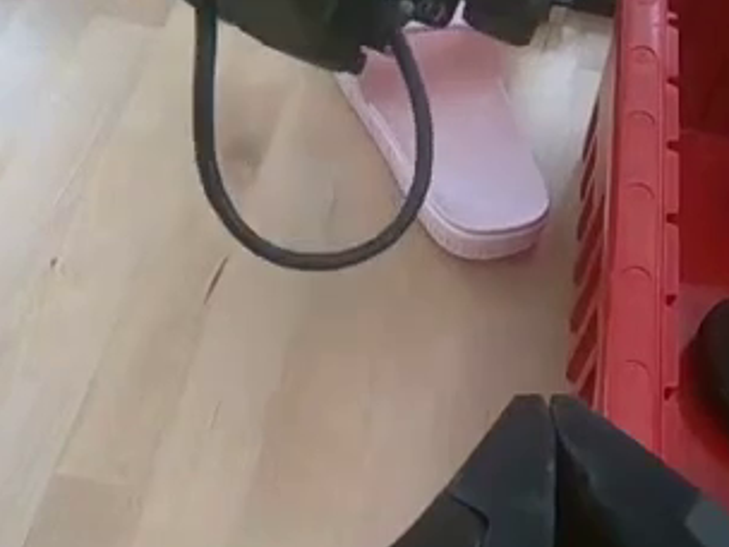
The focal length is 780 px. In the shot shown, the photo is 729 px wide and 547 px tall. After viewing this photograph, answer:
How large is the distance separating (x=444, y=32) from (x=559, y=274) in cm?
17.0

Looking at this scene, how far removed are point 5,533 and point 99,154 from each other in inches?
9.01

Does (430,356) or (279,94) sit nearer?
(430,356)

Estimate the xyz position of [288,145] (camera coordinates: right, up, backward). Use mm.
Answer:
(-45, 81, -511)

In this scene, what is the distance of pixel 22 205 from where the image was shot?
1.587 feet

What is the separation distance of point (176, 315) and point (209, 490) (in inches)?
4.03

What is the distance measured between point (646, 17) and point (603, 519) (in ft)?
0.89

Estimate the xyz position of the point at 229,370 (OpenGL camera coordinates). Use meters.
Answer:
(-0.071, -0.053, -0.430)

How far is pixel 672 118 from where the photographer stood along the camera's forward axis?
0.28 meters

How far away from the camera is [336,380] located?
1.401 feet

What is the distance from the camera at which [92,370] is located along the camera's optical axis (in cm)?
42.9

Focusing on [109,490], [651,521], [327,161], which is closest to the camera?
[651,521]

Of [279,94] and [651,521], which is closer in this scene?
[651,521]

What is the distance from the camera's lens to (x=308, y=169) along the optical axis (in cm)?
50.1

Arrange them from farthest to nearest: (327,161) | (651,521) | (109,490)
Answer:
1. (327,161)
2. (109,490)
3. (651,521)

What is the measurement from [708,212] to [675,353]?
28.6 centimetres

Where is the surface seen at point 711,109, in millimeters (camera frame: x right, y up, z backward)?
(227, 108, -487)

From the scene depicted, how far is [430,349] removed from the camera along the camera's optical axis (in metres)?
0.44

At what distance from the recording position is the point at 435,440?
1.342 ft

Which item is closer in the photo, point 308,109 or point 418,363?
point 418,363

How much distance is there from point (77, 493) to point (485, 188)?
0.27 meters

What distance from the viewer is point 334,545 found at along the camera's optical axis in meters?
0.38

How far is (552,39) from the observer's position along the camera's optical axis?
0.57 m
